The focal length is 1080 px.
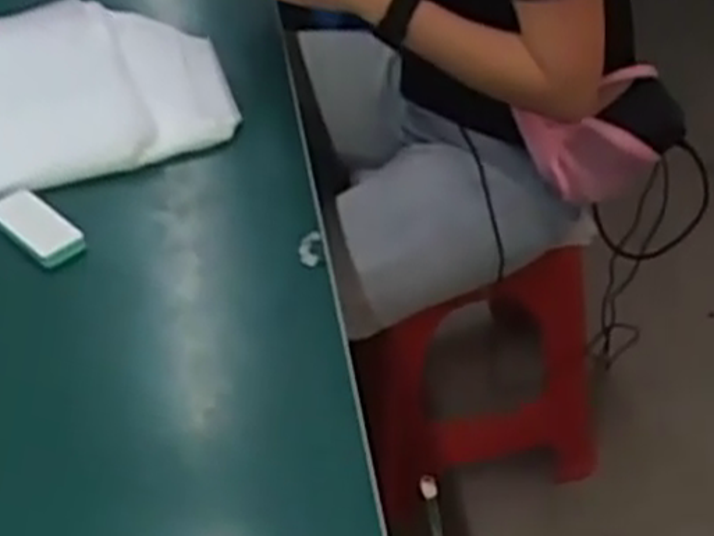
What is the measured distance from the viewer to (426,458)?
1.523m

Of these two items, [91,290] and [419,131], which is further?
[419,131]

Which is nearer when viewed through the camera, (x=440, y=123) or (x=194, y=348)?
(x=194, y=348)

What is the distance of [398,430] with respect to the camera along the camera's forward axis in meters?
1.512

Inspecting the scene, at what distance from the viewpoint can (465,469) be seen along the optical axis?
1560 millimetres

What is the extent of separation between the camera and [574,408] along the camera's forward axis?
1603 mm

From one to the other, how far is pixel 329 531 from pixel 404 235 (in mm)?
447

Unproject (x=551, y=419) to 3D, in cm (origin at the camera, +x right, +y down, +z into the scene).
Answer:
(29.2, 22.7, 159.5)

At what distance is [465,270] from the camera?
122.6 centimetres

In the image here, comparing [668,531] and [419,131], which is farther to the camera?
[668,531]

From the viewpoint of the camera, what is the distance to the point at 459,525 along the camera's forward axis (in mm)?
1560

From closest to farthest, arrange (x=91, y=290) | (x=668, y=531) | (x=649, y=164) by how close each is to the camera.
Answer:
(x=91, y=290)
(x=649, y=164)
(x=668, y=531)

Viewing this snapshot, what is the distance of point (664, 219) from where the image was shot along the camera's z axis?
1325 millimetres

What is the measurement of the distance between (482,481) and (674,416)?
0.335m

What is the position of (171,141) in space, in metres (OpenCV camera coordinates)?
(-0.174, -0.119, 1.091)

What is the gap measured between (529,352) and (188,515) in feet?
2.842

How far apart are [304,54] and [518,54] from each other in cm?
39.3

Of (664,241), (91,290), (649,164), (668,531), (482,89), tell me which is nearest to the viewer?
(91,290)

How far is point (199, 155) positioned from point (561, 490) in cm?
83.3

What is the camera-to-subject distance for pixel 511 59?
1.085 meters

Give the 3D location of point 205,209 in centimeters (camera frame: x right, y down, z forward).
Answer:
(-13.5, -5.1, 101.7)

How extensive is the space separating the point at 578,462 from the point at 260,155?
792 millimetres

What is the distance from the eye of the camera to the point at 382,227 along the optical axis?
45.97 inches
